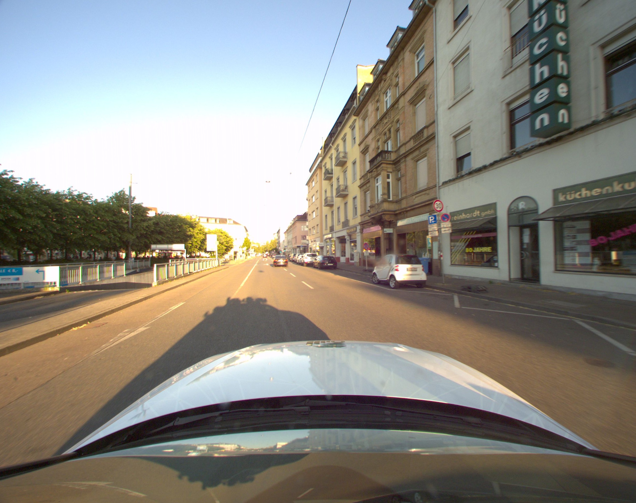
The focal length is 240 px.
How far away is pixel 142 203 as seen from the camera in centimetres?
2895

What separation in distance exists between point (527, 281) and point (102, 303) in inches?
614

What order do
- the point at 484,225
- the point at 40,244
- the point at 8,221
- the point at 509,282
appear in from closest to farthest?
the point at 509,282 < the point at 484,225 < the point at 8,221 < the point at 40,244

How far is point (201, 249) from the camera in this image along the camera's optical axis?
42809 mm

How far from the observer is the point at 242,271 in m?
21.9

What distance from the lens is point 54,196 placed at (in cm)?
1873

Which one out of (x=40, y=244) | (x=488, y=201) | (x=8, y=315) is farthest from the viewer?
(x=40, y=244)

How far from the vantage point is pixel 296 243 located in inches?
2937

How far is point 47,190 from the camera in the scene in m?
18.9

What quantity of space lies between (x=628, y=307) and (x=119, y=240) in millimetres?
35680

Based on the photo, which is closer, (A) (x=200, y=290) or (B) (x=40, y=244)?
(A) (x=200, y=290)

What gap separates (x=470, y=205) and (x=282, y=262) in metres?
19.8

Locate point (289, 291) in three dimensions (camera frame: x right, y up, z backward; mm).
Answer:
(-1382, -1682, -9918)

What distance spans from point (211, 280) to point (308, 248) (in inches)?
1860

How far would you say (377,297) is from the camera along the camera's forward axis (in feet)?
27.4

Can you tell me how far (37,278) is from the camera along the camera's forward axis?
10768mm

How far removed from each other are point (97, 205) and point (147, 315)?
84.8ft

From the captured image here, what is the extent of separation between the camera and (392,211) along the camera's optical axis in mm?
17896

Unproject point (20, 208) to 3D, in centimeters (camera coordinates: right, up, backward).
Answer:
(-2054, 281, -1617)

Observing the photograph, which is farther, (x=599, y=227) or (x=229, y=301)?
(x=599, y=227)

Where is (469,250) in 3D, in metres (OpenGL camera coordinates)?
(7.34, 0.00, -11.91)

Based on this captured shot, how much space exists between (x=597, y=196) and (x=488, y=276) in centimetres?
457

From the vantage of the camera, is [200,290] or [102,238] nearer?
[200,290]
